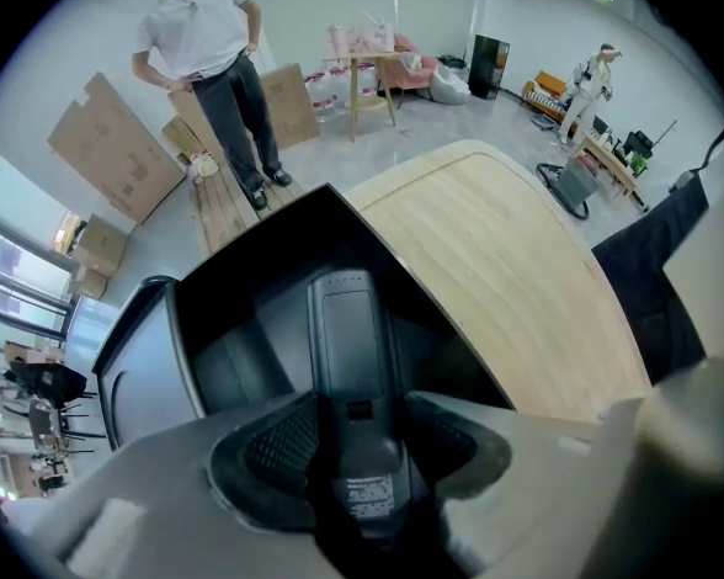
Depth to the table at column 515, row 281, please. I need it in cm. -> Around 14.3 cm.
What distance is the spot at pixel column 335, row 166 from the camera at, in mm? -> Around 1279 mm.
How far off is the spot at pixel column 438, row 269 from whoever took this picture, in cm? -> Around 15.1 cm.
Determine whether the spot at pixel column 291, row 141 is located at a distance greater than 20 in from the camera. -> Yes.
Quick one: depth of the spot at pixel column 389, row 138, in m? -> Around 1.361 m.
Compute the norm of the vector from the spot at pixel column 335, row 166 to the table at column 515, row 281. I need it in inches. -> Around 59.3 in.
